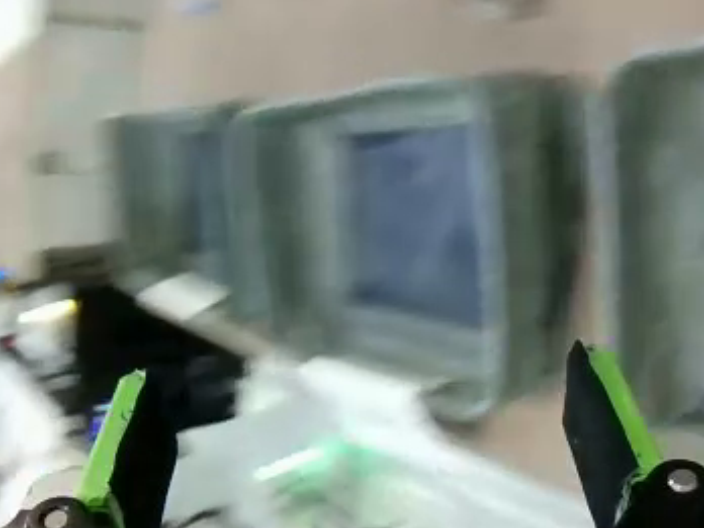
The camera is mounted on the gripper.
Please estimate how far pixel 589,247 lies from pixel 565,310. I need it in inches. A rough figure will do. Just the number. 2
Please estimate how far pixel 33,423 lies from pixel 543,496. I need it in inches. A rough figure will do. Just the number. 68
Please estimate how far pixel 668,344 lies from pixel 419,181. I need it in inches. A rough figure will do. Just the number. 10
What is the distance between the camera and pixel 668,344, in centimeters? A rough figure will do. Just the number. 42
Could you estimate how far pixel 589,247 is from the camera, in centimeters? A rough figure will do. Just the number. 49
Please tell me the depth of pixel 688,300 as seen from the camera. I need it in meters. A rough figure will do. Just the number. 0.41
